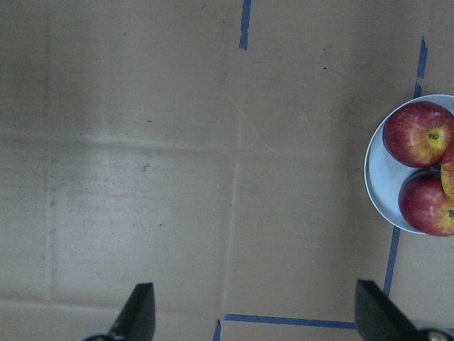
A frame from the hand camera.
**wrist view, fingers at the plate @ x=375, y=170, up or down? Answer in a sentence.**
The gripper should go up.

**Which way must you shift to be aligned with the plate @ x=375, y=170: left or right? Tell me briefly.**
Right!

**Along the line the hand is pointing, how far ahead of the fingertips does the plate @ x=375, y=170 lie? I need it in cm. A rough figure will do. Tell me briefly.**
28 cm forward.

